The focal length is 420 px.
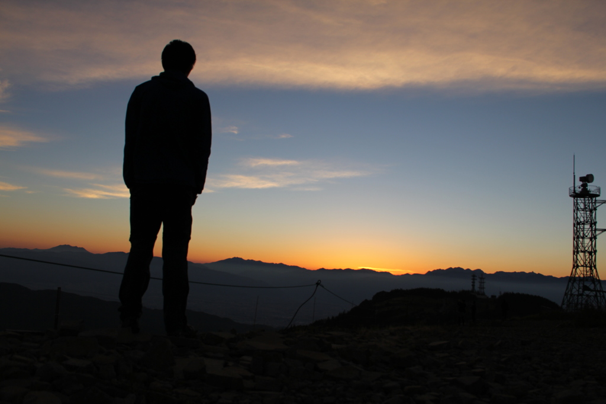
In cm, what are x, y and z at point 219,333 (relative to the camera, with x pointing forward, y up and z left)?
(461, -146, 92)

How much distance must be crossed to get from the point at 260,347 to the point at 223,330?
1146mm

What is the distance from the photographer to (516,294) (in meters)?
44.0

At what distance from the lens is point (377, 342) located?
5578 mm

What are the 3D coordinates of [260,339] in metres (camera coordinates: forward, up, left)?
(4.55, -1.50, 0.46)

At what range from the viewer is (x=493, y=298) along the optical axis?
1656 inches

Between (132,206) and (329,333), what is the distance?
3.34 meters

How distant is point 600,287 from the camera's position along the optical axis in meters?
32.7

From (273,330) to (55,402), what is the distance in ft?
11.1

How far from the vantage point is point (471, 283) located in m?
57.8

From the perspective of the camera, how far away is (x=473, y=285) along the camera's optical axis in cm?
5678

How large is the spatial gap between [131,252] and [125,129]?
3.87 ft

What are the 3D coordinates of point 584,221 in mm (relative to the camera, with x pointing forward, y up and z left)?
(38375, -1775, -25964)

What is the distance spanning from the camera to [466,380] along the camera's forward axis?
372 centimetres

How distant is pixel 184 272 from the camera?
13.3 feet

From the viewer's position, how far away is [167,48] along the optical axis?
13.8 ft
